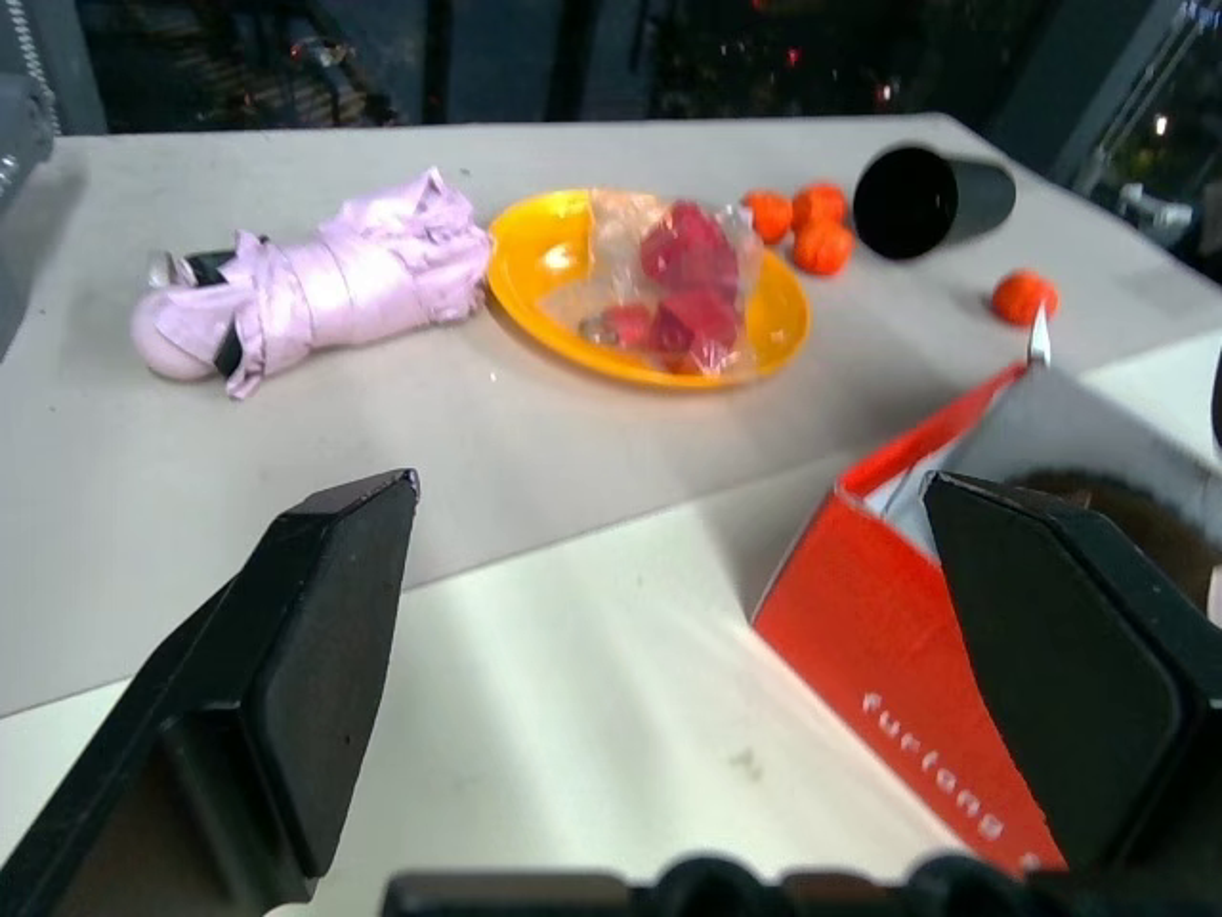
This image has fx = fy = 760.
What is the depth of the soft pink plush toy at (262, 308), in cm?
34.5
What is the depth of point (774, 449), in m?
0.381
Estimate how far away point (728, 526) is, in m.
0.335
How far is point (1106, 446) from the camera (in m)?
0.299
